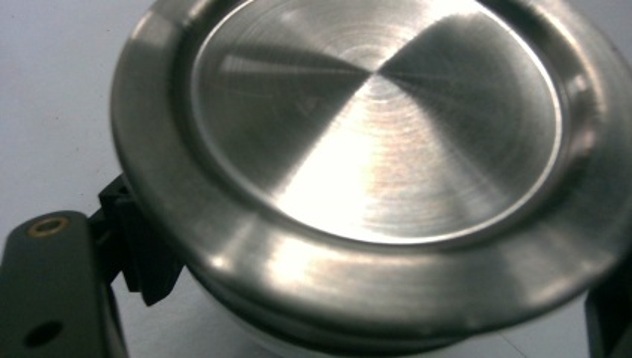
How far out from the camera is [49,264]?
63 mm

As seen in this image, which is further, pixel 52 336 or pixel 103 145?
pixel 103 145

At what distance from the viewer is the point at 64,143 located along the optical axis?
16.0cm

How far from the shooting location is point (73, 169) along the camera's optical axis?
15.3cm

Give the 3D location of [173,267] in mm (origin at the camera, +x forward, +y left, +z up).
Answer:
(90, 40, -25)

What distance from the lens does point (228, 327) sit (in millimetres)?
122

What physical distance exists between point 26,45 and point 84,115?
0.236 feet

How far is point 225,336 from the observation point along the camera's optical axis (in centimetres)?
12.0

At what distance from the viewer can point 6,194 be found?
145mm

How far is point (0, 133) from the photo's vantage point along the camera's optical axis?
0.530 feet

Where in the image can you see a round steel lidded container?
(373,140)

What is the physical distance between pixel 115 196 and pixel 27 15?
8.41 inches

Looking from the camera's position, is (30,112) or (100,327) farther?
(30,112)

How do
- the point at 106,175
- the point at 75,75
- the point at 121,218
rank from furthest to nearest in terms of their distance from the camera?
the point at 75,75
the point at 106,175
the point at 121,218

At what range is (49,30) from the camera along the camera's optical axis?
0.20 metres

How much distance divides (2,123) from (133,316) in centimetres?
12.9

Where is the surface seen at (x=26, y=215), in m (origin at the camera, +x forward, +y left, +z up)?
(0.141, 0.127, -0.016)

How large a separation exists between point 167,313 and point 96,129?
105mm
